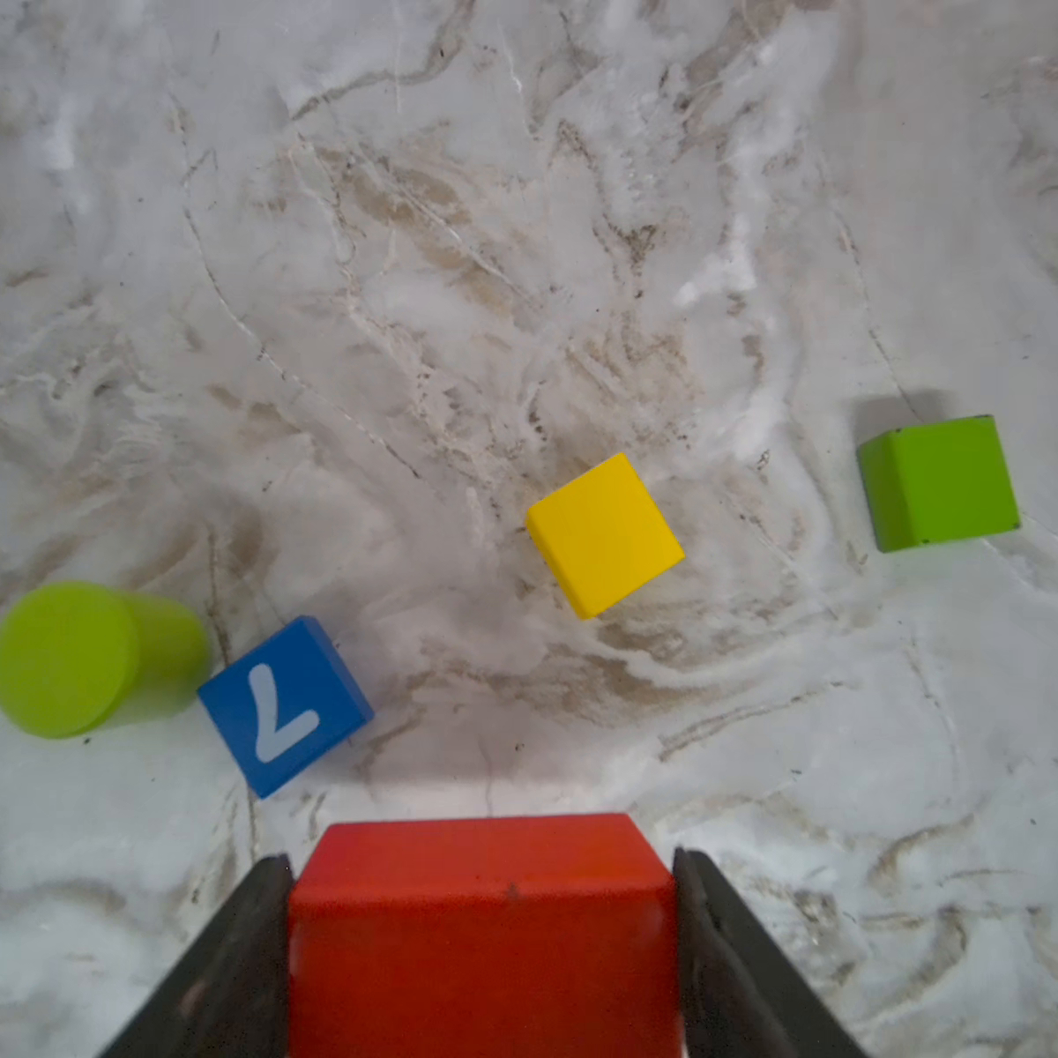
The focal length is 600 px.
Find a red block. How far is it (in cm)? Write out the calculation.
Pixel: (480, 938)
Edge pixels: (289, 938), (675, 936)
Apparent size = sqrt((675 - 289)^2 + (938 - 936)^2) = 386 px
Real size: about 5.0 cm
Distance from the camera = focal length * real size / apparent size = 600 * 5.0 / 386 = 7.8 cm
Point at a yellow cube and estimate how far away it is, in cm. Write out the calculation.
Pixel: (598, 526)
Edge pixels: (569, 483), (635, 590)
Apparent size = sqrt((635 - 569)^2 + (590 - 483)^2) = 126 px
Real size: about 3.0 cm
Distance from the camera = focal length * real size / apparent size = 600 * 3.0 / 126 = 14.3 cm
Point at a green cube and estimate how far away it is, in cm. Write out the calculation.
Pixel: (938, 487)
Edge pixels: (926, 425), (949, 540)
Apparent size = sqrt((949 - 926)^2 + (540 - 425)^2) = 117 px
Real size: about 2.9 cm
Distance from the camera = focal length * real size / apparent size = 600 * 2.9 / 117 = 14.9 cm
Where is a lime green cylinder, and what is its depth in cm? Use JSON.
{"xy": [98, 655], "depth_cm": 12.1}
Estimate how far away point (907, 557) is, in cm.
16.8
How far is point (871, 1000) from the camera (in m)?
0.152
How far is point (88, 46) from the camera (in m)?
0.181
